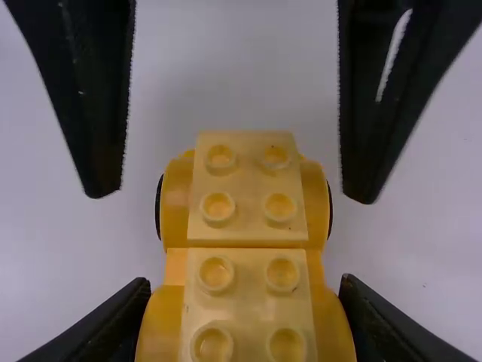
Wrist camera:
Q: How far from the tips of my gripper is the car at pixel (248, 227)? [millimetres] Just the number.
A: 27
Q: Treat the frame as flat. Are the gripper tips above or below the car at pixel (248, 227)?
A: below
